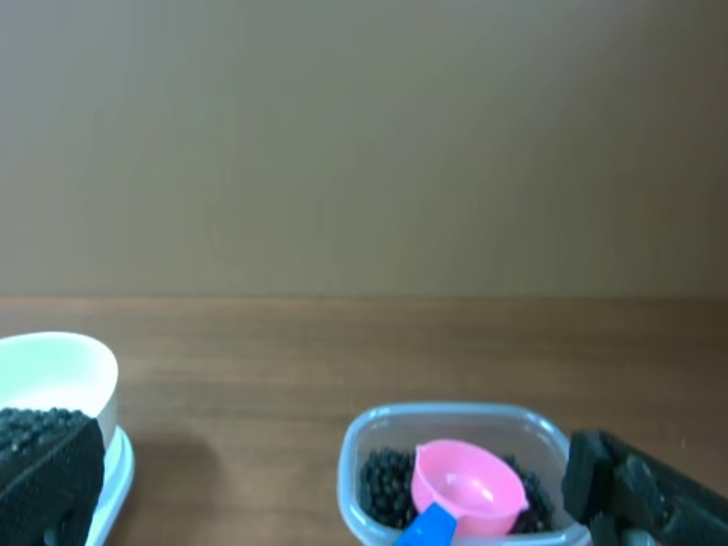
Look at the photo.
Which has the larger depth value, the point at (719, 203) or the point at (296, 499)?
The point at (719, 203) is further away.

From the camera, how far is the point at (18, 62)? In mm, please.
Its depth is about 533 mm.

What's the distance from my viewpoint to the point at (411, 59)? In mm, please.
I'd say 541 mm.

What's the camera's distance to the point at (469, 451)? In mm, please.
Its depth is about 361 mm.

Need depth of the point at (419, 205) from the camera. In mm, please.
Roughly 617 mm from the viewpoint.

